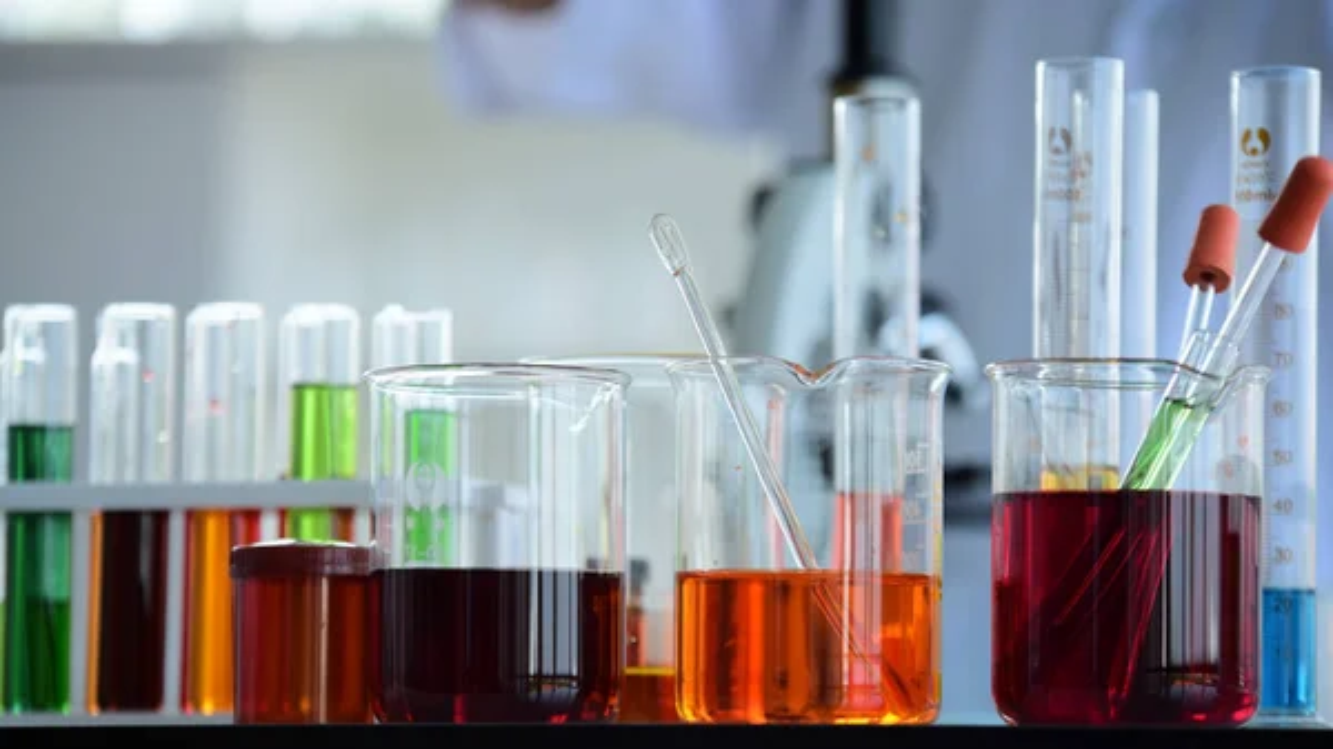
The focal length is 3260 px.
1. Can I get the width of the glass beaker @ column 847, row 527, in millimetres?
roughly 64 mm
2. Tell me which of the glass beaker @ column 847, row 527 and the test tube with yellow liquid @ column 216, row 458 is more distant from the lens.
The farther one is the test tube with yellow liquid.
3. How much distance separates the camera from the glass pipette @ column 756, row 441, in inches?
Approximately 31.3 in.
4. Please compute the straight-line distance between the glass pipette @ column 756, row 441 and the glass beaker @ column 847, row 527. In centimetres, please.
My estimate is 3.1 cm.
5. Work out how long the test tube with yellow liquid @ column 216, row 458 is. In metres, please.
Approximately 0.144 m.
